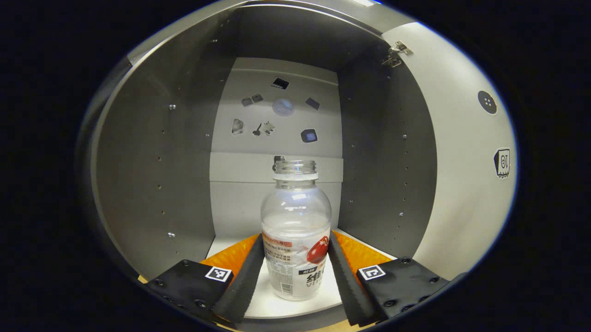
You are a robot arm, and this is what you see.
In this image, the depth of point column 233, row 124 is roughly 13 inches.
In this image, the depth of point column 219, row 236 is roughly 12 inches.
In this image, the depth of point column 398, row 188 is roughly 9 inches.
